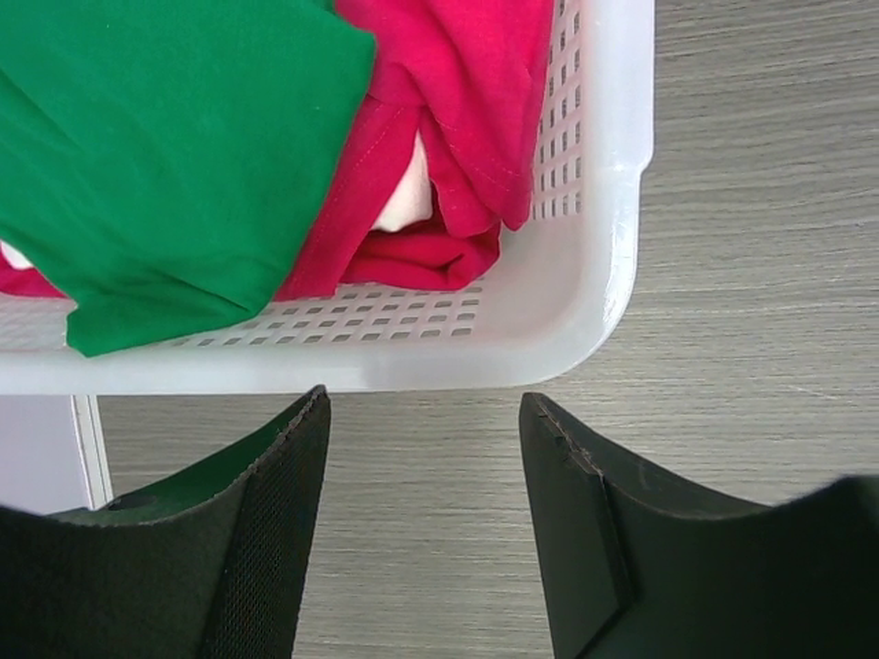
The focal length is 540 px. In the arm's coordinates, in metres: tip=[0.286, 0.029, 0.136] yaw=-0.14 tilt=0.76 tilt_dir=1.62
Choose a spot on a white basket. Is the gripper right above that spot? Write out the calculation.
White basket: pixel (554, 298)
Where the gripper would land: (439, 383)
Error right in the image ≈ 0.035 m
Error up in the image ≈ 0.026 m
Image right, in the arm's axes = (cos(yaw), sin(yaw)) = (cos(-0.14), sin(-0.14)) = (0.990, -0.140)
Image up, in the arm's axes = (-sin(yaw), cos(yaw)) = (0.140, 0.990)
Move = error right × image right + error up × image up = 0.035 × (0.990, -0.140) + 0.026 × (0.140, 0.990) = (0.038, 0.021) m
New position = tip + move = (0.286, 0.029) + (0.038, 0.021) = (0.324, 0.050) m
Distance to move = √(0.038² + 0.021²) = 0.043 m
Lined up (within 0.02 m)? 0.043 ≥ 0.02, so no
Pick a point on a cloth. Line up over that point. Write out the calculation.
Cloth: pixel (175, 129)
Where the gripper would land: (439, 383)
Error right in the image ≈ -0.084 m
Error up in the image ≈ 0.078 m
Image right, in the arm's axes = (cos(yaw), sin(yaw)) = (cos(-0.14), sin(-0.14)) = (0.990, -0.140)
Image up, in the arm's axes = (-sin(yaw), cos(yaw)) = (0.140, 0.990)
Move = error right × image right + error up × image up = -0.084 × (0.990, -0.140) + 0.078 × (0.140, 0.990) = (-0.072, 0.089) m
New position = tip + move = (0.286, 0.029) + (-0.072, 0.089) = (0.214, 0.118) m
Distance to move = √((-0.072)² + 0.089²) = 0.114 m
Lined up before the move (within 0.02 m)? 0.114 ≥ 0.02, so no
